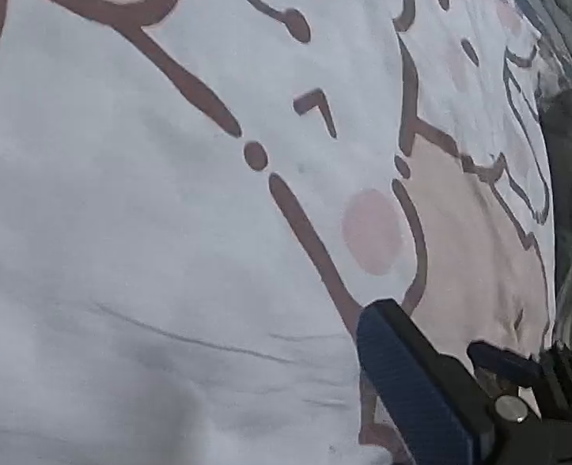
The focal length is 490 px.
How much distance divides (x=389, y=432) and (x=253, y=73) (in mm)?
180

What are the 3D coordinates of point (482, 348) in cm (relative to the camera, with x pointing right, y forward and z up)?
(13.0, 29.3, -7.6)

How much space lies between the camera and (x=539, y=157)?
18.26 inches

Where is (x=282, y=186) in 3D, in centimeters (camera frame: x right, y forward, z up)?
(-0.2, 19.8, 1.9)

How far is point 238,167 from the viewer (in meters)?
0.183

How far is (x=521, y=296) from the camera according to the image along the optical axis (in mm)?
357

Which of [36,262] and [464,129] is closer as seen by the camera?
[36,262]

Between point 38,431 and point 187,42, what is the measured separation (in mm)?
150

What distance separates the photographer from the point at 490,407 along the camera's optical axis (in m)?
0.081

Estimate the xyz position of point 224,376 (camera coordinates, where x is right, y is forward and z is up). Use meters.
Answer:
(-0.019, 0.162, -0.050)

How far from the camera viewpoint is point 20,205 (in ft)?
0.398

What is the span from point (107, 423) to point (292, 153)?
130 mm

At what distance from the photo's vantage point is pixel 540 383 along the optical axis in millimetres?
276

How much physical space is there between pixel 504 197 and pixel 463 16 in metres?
0.159

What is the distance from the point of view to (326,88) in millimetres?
234

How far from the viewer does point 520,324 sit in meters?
0.351

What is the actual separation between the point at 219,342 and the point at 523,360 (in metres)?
0.224

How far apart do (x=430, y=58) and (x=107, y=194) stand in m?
0.261

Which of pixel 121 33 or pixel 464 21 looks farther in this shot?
pixel 464 21

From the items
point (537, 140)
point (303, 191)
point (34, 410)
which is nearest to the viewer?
point (34, 410)

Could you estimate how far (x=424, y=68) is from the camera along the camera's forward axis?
308 mm

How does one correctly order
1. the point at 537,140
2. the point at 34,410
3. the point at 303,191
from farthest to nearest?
the point at 537,140 → the point at 303,191 → the point at 34,410

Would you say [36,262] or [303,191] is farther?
[303,191]
